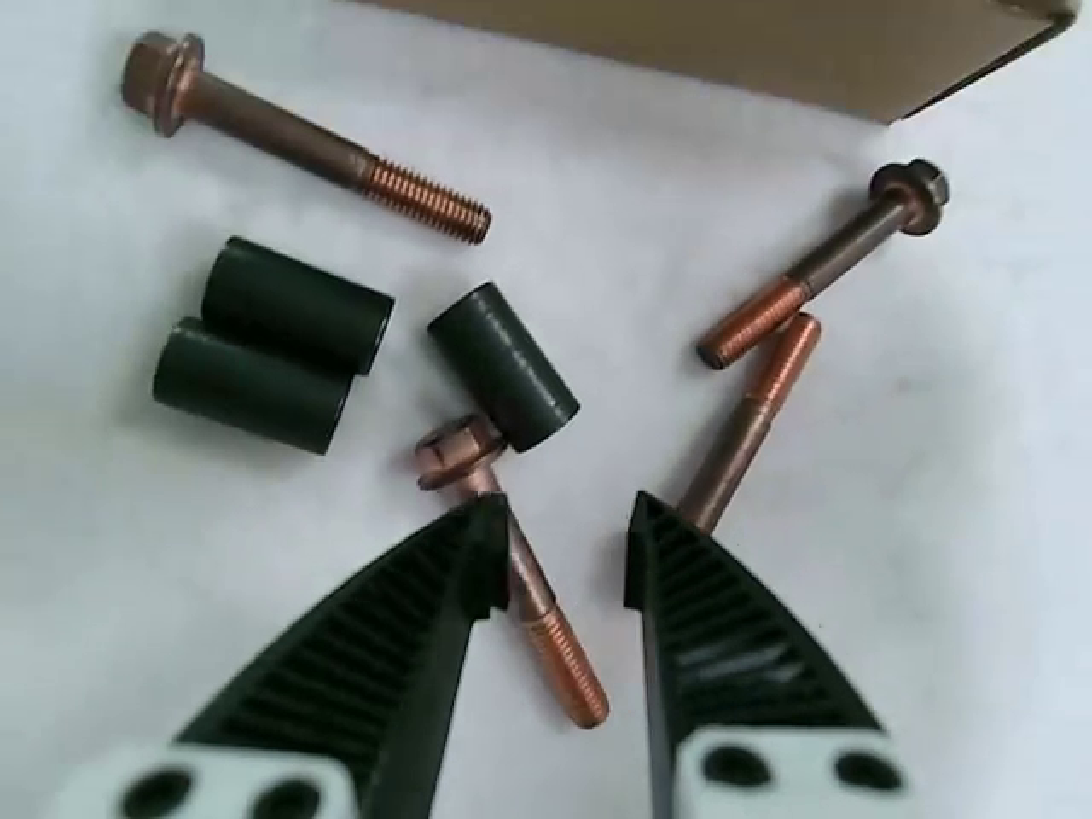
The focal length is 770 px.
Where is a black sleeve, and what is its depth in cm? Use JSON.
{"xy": [502, 364], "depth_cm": 16.3}
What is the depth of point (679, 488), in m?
0.19
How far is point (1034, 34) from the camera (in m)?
0.16
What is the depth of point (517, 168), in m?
0.18
